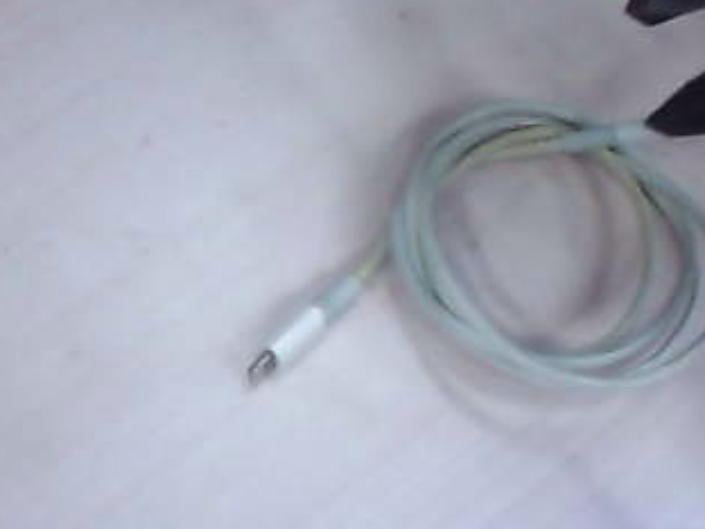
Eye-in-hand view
(1) Does the spot at pixel (141, 304) or the spot at pixel (462, 50) sit farther from the camera? Reply in plain English.
Solution: Checking the spot at pixel (141, 304) against the spot at pixel (462, 50), the farther from the camera turns out to be the spot at pixel (462, 50).
(2) How far does the spot at pixel (685, 224) lie from the point of view of this shot in cm? Roughly is fine. Reply in plain English.
Solution: The spot at pixel (685, 224) lies at roughly 27 cm from the camera.
(3) What's the depth of the spot at pixel (310, 111) in this frame in cm? Roughly is fine. Reply in plain English.
Solution: The estimated depth of the spot at pixel (310, 111) from the camera is 25 cm.
(4) Please compute the straight-line distance between the spot at pixel (403, 401) and the spot at pixel (462, 50). I need it in cm. Roughly is fine. Reply in plain English.
Solution: Straight-line distance, the spot at pixel (403, 401) to the spot at pixel (462, 50): 9 cm.
(5) Let me know the depth of the spot at pixel (403, 401). I need it in cm. Roughly is fine. Reply in plain English.
Solution: The range from the camera to the spot at pixel (403, 401) is 24 cm.
(6) How far is the spot at pixel (516, 229) from me, looking through this camera in cm? Roughly is fine. Reply in plain English.
Solution: The distance between the lens and the spot at pixel (516, 229) is 26 cm.
(7) What is the depth value of the spot at pixel (624, 385) in cm? Roughly is fine. Reply in plain English.
Solution: The distance between the lens and the spot at pixel (624, 385) is 24 cm.
